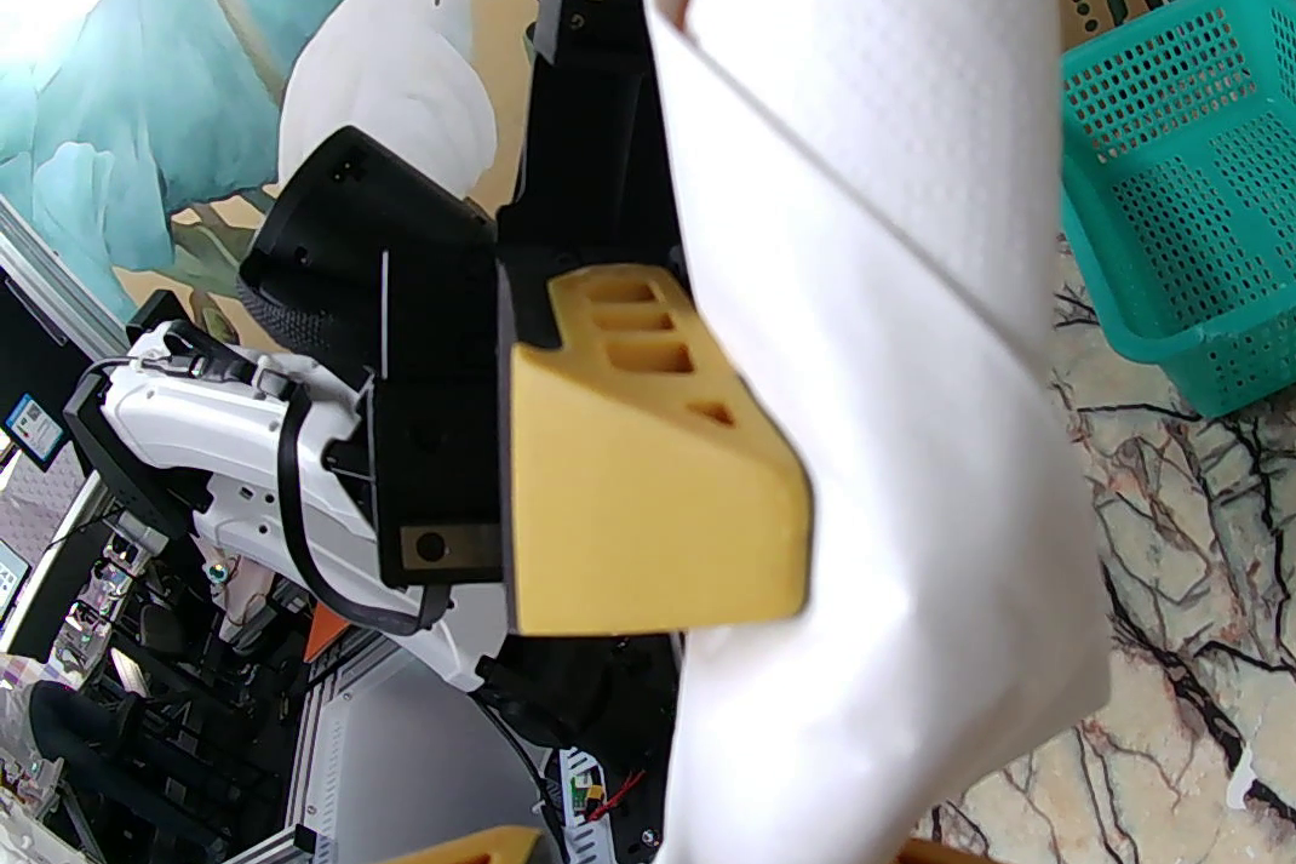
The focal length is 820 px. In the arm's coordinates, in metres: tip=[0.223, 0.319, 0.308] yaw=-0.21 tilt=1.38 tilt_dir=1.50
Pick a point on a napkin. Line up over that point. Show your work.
Napkin: at (858, 69)
Spot straight below the gripper: (718, 801)
Gap right in the image: about 0.053 m
Gap up in the image: about 0.028 m
Image right, in the arm's axes = (cos(yaw), sin(yaw)) = (cos(-0.21), sin(-0.21)) = (0.978, -0.208)
Image up, in the arm's axes = (-sin(yaw), cos(yaw)) = (0.208, 0.978)
Move = gap right * image right + gap up * image up = 0.053 * (0.978, -0.208) + 0.028 * (0.208, 0.978) = (0.058, 0.016) m
New position = tip + move = (0.223, 0.319) + (0.058, 0.016) = (0.281, 0.335) m
Length of the move = sqrt(0.058^2 + 0.016^2) = 0.060 m
Lined up before the move (within 0.02 m)? 0.060 >= 0.02, so no
